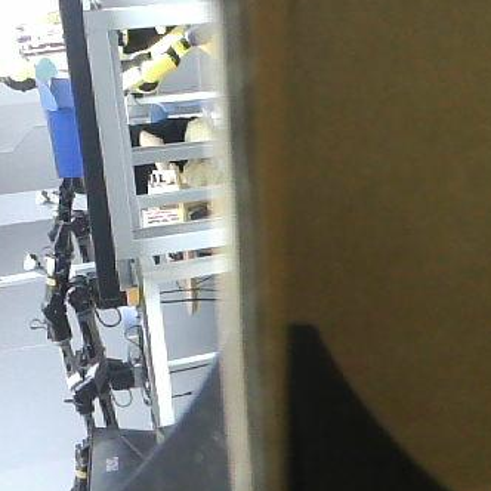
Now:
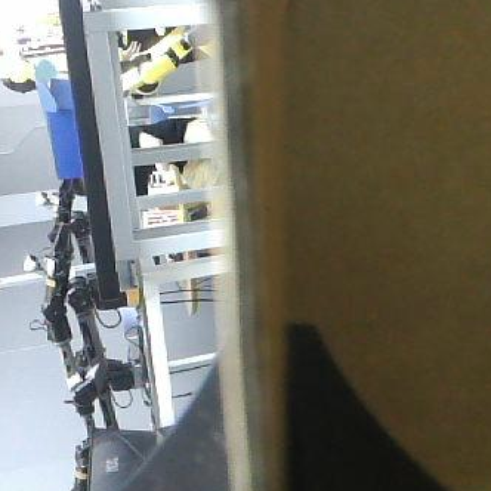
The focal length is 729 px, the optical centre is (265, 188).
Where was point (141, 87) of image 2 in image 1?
[141, 86]
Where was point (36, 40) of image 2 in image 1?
[36, 38]
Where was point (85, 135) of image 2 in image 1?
[85, 134]
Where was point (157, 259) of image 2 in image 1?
[157, 258]
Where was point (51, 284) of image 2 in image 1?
[50, 283]
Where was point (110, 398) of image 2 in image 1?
[109, 397]
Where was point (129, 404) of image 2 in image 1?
[129, 403]
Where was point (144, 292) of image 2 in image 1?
[144, 291]
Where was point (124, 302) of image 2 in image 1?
[125, 301]
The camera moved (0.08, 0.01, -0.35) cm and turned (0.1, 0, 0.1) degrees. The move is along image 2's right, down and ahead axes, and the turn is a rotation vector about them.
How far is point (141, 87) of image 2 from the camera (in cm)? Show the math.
Same point in image 1: (141, 86)
Lens distortion: small
Without the rotation = (141, 86) rotated by (-0.1, 0, -0.1) degrees = (141, 88)
Shift in y = 88 - 87 = 1 px, too small to triangulate
Depth ≈ 332.3 cm
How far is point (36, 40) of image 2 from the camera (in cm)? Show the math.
Same point in image 1: (36, 38)
Lens distortion: small
Without the rotation = (36, 38) rotated by (-0.1, 0, -0.1) degrees = (36, 40)
Shift in x = 36 - 36 = 0 px, too small to triangulate
Depth ≈ 251.3 cm
